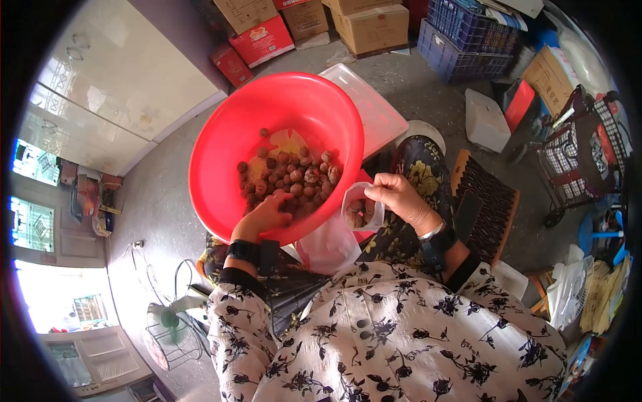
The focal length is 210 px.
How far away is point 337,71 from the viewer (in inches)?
25.74

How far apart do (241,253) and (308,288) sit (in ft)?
0.606

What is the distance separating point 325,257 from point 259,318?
9.46 inches

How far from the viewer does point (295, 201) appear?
0.533 m

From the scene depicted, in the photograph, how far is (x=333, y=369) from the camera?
182mm

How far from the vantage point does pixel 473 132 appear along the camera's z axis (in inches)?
29.36

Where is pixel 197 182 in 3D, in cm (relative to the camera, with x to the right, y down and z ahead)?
(-37.8, -6.5, 51.8)

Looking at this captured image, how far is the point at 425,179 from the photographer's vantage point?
40.0 cm

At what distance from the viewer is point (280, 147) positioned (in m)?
0.641

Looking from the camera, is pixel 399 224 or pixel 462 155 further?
pixel 462 155

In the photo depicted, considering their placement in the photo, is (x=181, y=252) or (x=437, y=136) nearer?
(x=437, y=136)

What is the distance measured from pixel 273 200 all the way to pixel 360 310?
301 millimetres

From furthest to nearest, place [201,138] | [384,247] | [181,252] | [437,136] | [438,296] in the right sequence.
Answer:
[181,252]
[437,136]
[201,138]
[384,247]
[438,296]

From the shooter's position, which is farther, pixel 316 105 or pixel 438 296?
pixel 316 105

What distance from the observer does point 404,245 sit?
0.410 meters

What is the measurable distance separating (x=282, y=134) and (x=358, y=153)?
1.122ft

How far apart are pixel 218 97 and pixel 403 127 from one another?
50.36 inches

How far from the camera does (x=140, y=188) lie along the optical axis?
1331mm

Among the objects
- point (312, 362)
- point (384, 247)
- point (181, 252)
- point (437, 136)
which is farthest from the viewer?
point (181, 252)

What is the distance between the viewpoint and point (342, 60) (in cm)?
101.4

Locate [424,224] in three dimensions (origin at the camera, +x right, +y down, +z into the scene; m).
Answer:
(0.185, 0.038, 0.355)

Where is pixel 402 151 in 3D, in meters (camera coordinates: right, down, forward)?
(0.178, -0.122, 0.445)

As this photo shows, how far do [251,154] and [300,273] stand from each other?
0.412m
